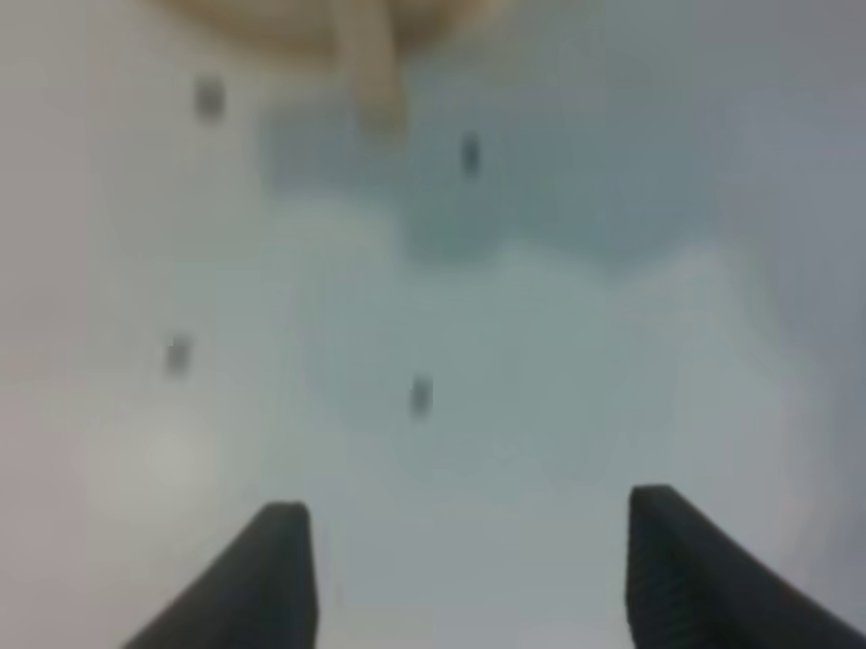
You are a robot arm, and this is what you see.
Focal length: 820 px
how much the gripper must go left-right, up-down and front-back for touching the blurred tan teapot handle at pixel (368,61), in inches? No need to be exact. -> 1 inch to the left, 2 inches up, 5 inches forward
